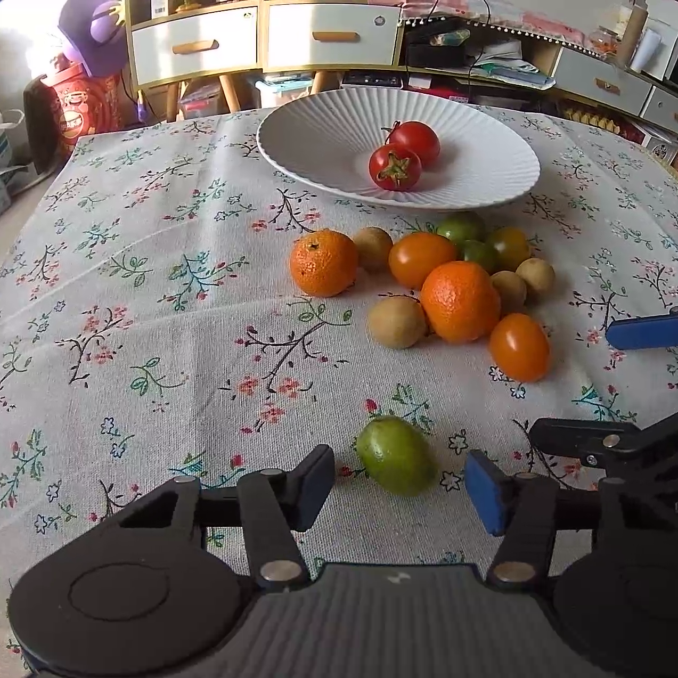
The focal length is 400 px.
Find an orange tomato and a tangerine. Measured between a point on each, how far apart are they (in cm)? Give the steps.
Orange tomato: pixel (518, 344), depth: about 18.4 cm
Tangerine: pixel (459, 299), depth: about 18.0 cm
Offset across the image: about 3.6 cm
Depth offset = 18.4 - 18.0 = 0.4 cm
Total distance = sqrt(offset across the image^2 + depth offset^2) = sqrt(3.6^2 + 0.4^2) = 3.6 cm
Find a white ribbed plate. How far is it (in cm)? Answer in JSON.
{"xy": [323, 138], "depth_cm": 27.4}
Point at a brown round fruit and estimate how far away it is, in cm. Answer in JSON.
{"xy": [373, 241], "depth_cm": 21.4}
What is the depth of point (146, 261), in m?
0.21
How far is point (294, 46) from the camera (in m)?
0.79
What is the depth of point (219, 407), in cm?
16.9
